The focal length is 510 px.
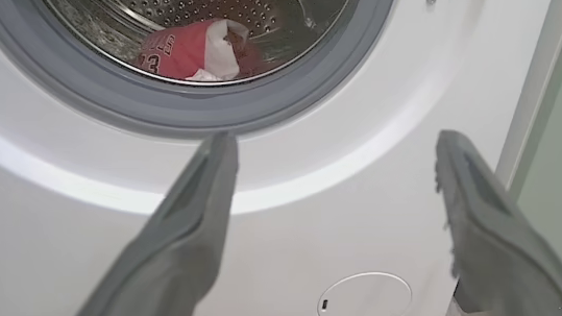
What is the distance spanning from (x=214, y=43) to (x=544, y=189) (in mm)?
416

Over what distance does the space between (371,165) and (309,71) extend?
114 mm

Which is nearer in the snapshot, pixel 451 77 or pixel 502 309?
pixel 502 309

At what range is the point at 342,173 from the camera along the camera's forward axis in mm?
512

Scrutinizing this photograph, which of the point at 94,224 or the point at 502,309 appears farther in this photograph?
the point at 94,224

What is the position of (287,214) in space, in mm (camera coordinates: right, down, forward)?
(7, 56, 539)

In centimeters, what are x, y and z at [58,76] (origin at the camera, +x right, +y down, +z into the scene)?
(-18.7, -7.0, 45.7)

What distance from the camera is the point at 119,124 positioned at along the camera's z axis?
1.604 ft

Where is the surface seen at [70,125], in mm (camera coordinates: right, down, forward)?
(-186, -31, 485)

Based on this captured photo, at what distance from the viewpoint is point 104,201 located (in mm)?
522

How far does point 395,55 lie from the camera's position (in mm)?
448

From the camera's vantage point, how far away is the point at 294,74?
0.474 metres

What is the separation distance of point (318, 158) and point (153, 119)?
15.9cm

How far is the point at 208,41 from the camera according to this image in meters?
0.622

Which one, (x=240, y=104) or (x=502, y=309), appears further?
(x=240, y=104)

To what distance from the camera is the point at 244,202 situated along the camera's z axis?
0.536 meters

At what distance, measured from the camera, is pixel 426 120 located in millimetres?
468

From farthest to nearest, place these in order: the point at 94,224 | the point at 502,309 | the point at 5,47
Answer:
1. the point at 94,224
2. the point at 5,47
3. the point at 502,309

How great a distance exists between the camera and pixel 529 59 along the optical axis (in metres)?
0.430

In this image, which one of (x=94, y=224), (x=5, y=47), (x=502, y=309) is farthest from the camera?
(x=94, y=224)

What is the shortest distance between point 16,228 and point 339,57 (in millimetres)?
351

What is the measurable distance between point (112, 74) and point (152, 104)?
0.163ft

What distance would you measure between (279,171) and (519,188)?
261 mm
